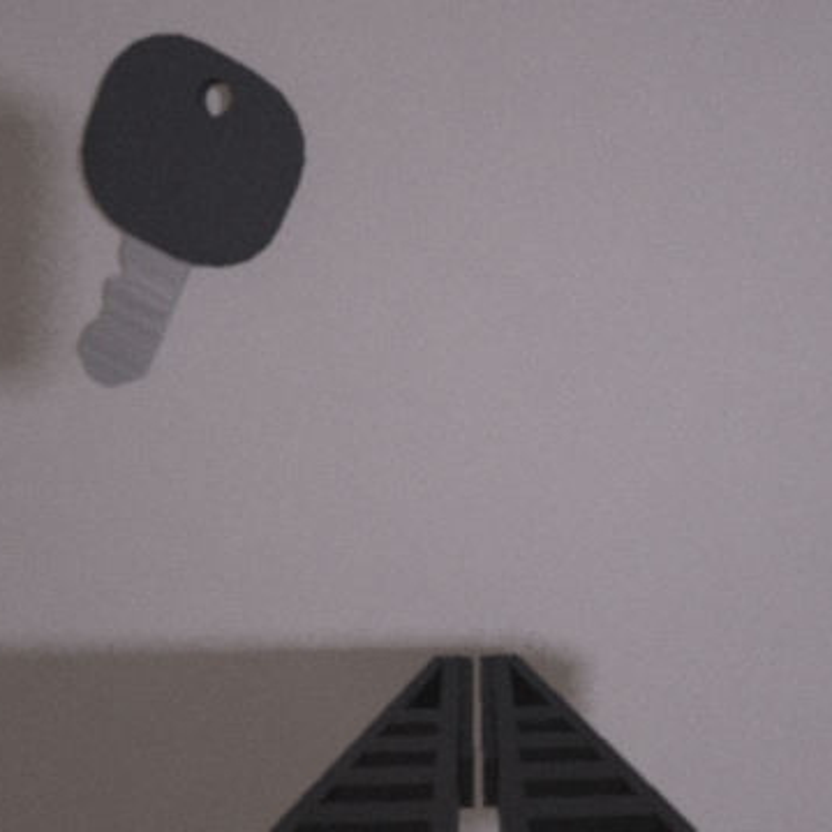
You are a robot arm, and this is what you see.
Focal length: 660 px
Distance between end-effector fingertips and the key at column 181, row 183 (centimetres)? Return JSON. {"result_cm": 7.7}
